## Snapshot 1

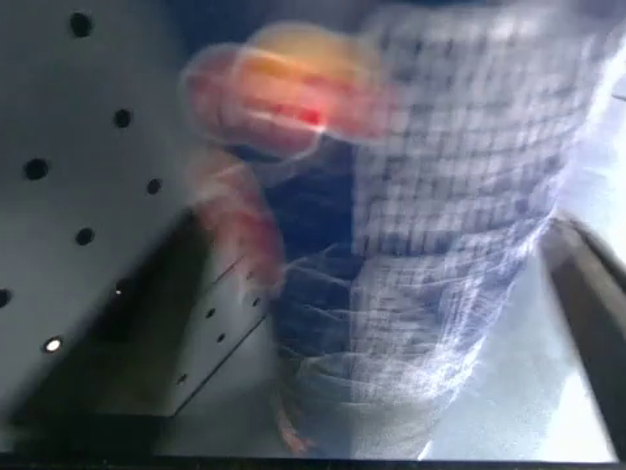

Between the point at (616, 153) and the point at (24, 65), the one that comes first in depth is the point at (24, 65).
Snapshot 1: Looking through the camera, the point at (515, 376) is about 21cm away.
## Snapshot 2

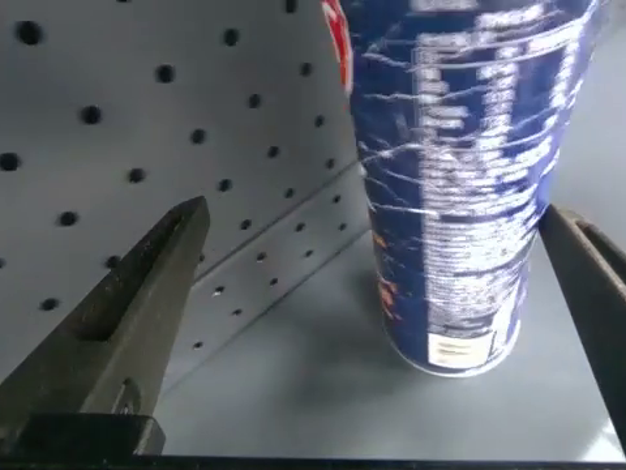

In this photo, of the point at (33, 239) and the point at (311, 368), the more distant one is the point at (311, 368).
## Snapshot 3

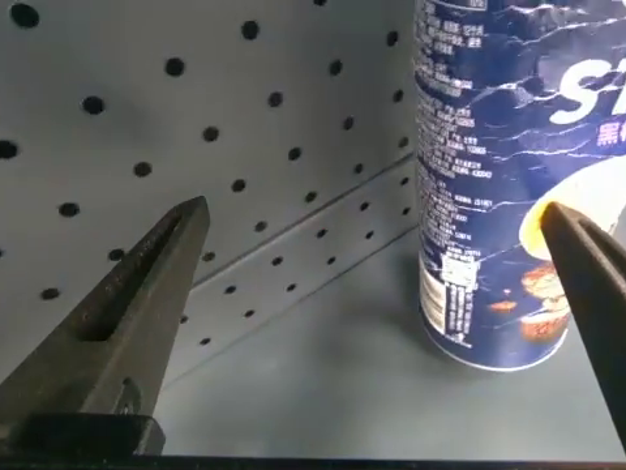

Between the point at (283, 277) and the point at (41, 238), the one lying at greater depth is the point at (283, 277).
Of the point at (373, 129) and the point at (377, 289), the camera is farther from the point at (377, 289).
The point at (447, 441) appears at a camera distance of 17cm.
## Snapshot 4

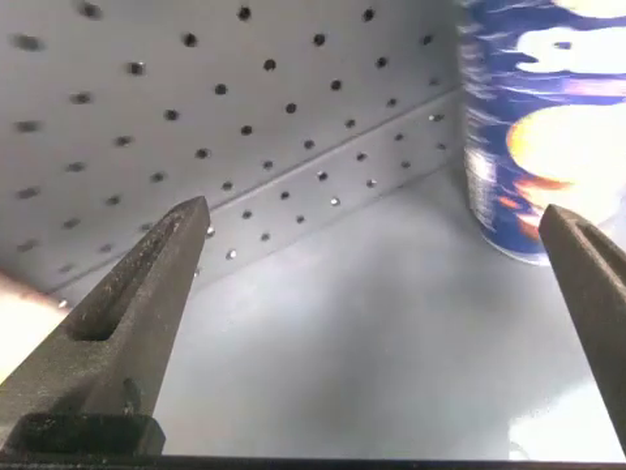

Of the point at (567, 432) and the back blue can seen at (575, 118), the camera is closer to the back blue can seen at (575, 118).
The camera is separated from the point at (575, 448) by 17cm.
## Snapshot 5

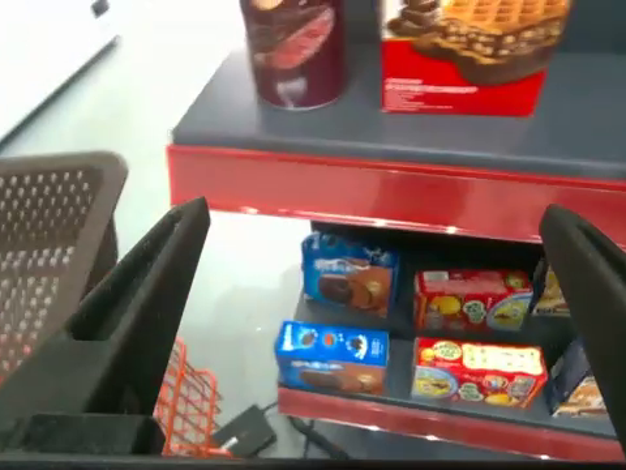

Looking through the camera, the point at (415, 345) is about 51cm away.
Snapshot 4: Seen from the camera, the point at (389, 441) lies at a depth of 19cm.
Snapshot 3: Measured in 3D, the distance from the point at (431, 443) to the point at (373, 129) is 13cm.
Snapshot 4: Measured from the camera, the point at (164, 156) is 21cm away.
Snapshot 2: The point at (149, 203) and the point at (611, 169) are 28cm apart.
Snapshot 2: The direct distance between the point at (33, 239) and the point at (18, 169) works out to 2cm.
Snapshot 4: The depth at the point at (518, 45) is 13cm.
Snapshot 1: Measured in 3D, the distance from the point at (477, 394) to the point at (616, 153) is 26cm.
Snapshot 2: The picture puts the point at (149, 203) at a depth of 15cm.
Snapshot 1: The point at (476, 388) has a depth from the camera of 21cm.
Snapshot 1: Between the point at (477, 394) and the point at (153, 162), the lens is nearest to the point at (153, 162).
